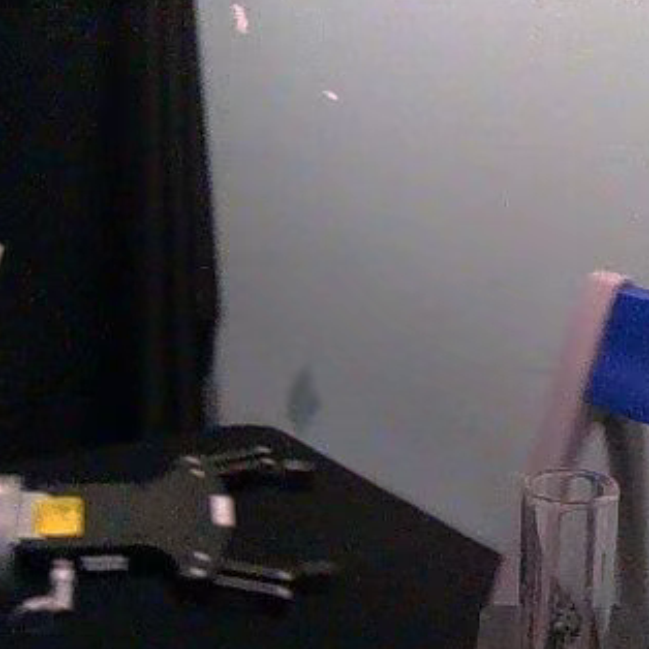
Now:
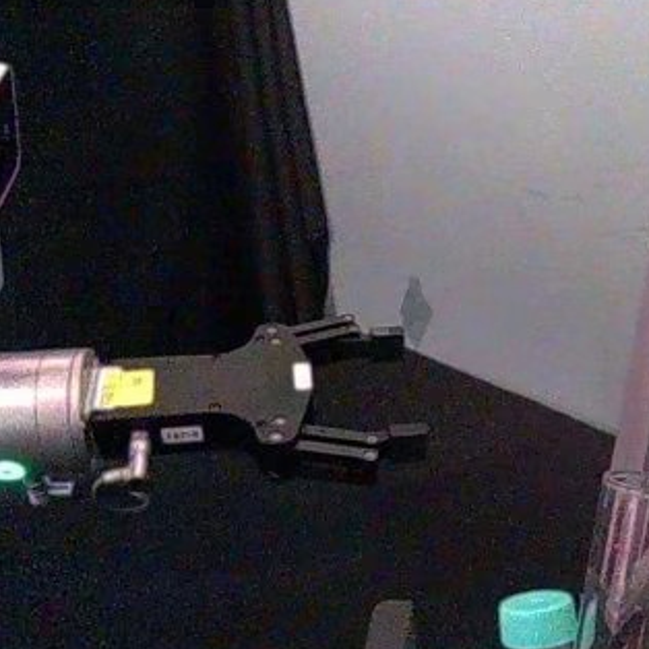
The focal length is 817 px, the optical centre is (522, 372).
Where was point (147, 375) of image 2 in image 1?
[75, 505]
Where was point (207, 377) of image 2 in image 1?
[132, 508]
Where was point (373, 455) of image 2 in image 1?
[288, 592]
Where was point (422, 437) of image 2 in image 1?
[330, 575]
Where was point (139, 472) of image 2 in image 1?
[65, 602]
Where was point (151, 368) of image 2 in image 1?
[79, 498]
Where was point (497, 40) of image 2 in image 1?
[410, 177]
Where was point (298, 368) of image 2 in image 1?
[217, 501]
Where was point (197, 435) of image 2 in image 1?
[119, 564]
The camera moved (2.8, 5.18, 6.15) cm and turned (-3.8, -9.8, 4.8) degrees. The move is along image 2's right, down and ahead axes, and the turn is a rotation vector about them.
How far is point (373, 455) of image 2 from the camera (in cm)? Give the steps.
In image 1: (288, 592)
Lens distortion: small
With the camera's turn undone = (288, 592) rotated by (3.8, 9.8, -4.8) degrees = (452, 541)
Disparity in y = 541 - 455 = 86 px
Pixels from centre = 541 - 372 = 169 px
Depth = (focal length * move down - pixels from centre * move ahead) / disparity = (817 * 5.18 - 169 * 6.15) / 86 = (4232.06 - 1039.35) / 86 = 3192.71 / 86 = 37.1 cm
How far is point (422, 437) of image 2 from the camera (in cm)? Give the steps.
In image 1: (330, 575)
Lens distortion: small
With the camera's turn undone = (330, 575) rotated by (3.8, 9.8, -4.8) degrees = (489, 523)
Disparity in y = 523 - 437 = 86 px
Pixels from centre = 523 - 372 = 151 px
Depth = (focal length * move down - pixels from centre * move ahead) / disparity = (817 * 5.18 - 151 * 6.15) / 86 = (4232.06 - 928.65) / 86 = 3303.41 / 86 = 38.4 cm
